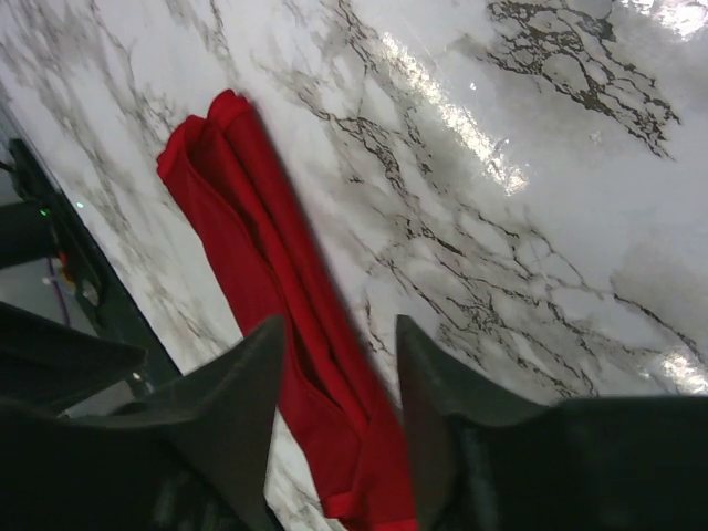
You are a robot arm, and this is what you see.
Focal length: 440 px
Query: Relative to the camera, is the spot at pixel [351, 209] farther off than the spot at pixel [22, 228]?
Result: no
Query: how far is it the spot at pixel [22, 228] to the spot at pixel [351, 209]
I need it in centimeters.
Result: 39.8
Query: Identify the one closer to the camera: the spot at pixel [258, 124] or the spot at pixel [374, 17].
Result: spot at pixel [374, 17]
